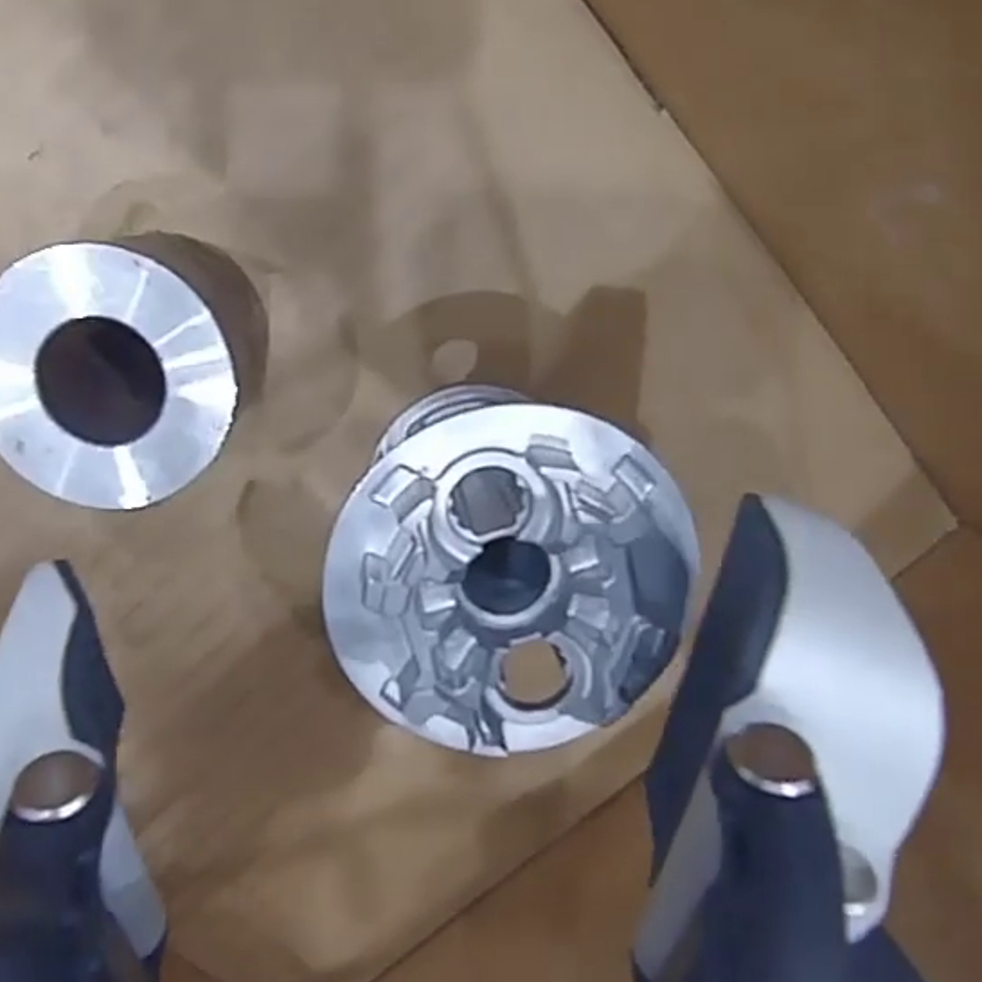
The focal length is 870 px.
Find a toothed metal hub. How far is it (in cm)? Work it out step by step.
Position in the image: (513, 558)
Opposite edges: (458, 749), (559, 407)
Size in the image = √((559 - 458)² + (749 - 407)²) = 357 px
Real size ≈ 5.5 cm
Distance from the camera = focal length × real size / size in the image = 870 × 5.5 / 357 = 13.4 cm
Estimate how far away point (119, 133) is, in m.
0.158
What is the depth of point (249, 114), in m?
0.158
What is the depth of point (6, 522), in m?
0.183
